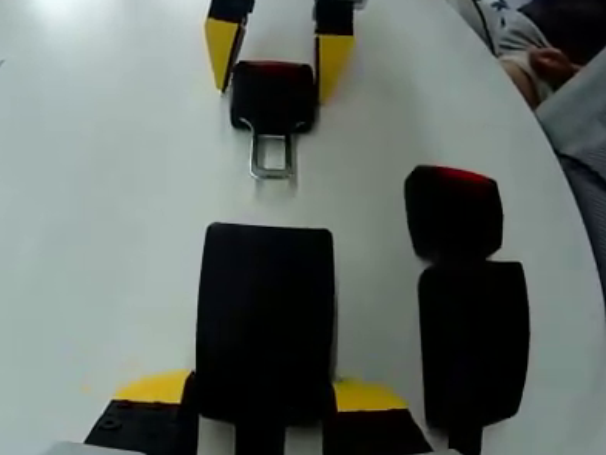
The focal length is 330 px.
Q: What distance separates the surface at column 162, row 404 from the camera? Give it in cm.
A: Close to 7.6 cm.
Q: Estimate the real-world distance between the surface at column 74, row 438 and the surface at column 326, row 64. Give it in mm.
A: Close to 240 mm.
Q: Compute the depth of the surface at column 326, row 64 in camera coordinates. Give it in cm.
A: Depth: 18.3 cm.
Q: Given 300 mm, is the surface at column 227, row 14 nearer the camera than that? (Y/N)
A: Y
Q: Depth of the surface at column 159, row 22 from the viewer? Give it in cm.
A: It's roughly 23.9 cm from the lens.
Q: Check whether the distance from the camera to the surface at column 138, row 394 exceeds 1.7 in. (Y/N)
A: Y
